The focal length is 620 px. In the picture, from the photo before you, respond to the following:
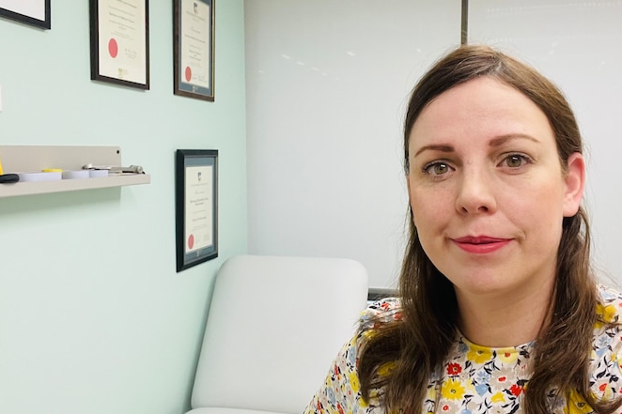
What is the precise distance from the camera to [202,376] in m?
2.43

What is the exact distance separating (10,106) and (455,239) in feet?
3.72

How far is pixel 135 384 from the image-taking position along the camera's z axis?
208 centimetres

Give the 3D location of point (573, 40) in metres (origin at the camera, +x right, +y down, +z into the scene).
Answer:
(1.10, -0.70, 2.68)

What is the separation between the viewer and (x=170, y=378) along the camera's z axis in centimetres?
233

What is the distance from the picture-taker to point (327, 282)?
253 centimetres

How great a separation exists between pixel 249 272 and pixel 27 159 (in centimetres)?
127

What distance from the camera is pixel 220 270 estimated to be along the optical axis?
106 inches

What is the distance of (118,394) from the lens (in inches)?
78.1

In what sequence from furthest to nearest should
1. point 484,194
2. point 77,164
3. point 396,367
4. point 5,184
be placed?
point 77,164 > point 5,184 > point 396,367 > point 484,194

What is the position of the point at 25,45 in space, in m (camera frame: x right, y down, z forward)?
(-0.73, -0.41, 1.54)

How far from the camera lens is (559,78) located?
2703mm

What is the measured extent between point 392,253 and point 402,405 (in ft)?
6.12

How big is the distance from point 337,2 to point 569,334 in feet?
7.29

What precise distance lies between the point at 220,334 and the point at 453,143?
1740 mm

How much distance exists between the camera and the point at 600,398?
939 millimetres

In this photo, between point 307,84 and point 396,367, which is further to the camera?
point 307,84

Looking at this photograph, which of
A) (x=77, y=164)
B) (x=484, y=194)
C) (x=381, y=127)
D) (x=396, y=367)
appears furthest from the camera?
(x=381, y=127)

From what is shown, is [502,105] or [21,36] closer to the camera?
[502,105]

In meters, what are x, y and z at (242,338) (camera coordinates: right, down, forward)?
(-0.27, 0.52, 2.48)

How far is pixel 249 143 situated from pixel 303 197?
37 cm

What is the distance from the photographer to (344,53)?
9.46 feet

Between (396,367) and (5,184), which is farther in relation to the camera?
(5,184)
